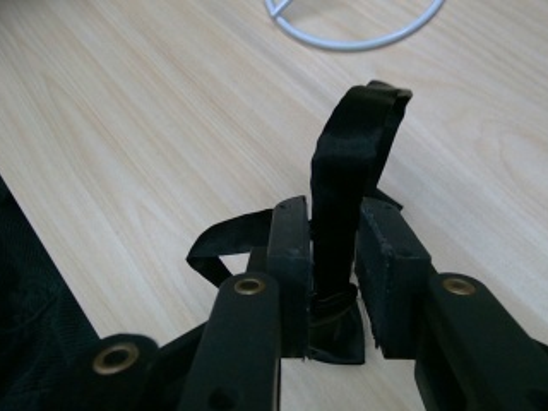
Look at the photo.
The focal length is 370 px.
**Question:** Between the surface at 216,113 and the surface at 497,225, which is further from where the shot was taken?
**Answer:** The surface at 216,113.

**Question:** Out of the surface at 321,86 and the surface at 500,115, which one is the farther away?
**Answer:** The surface at 321,86.

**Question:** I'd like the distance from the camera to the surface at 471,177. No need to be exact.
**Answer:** 0.21 m.

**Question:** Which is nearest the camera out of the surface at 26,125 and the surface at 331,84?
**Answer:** The surface at 331,84.

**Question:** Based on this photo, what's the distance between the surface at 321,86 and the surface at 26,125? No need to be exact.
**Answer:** 0.22 m.

